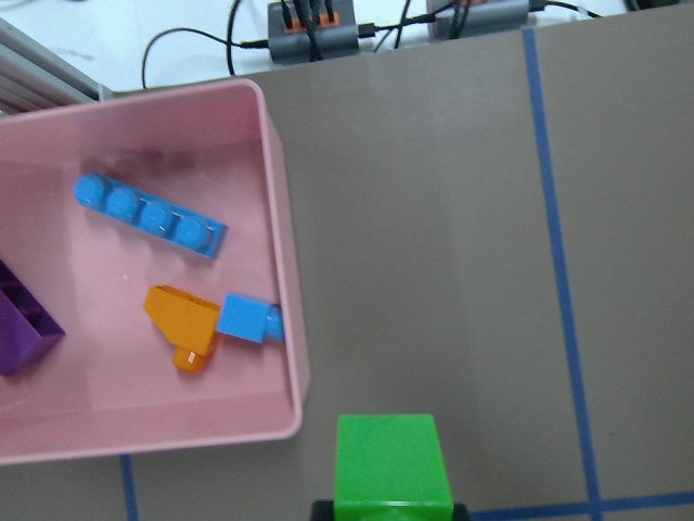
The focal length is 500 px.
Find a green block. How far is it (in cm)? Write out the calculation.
Pixel: (392, 477)
Edge pixels: (336, 467), (444, 467)
Apparent span = 444 − 336 = 108 px
Real span ≈ 3.1 cm
Depth = focal length × real span / apparent span = 500 × 3.1 / 108 = 14.4 cm
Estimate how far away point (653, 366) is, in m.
0.408
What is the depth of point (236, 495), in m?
0.432
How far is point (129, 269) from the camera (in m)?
0.450
